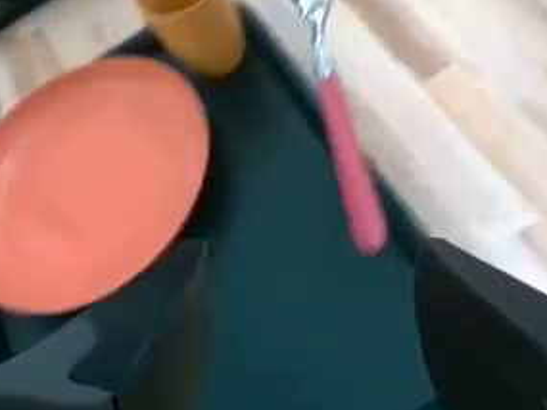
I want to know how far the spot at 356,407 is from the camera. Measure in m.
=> The spot at 356,407 sits about 0.430 metres away.
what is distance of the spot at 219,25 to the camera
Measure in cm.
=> Around 53.8 centimetres.
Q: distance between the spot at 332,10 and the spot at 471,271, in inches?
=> ~21.2 inches
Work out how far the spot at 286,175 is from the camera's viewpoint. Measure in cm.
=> Estimated at 52.2 centimetres.
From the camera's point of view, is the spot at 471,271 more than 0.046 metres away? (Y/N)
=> Y.
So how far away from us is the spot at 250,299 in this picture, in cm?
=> About 48.5 centimetres.
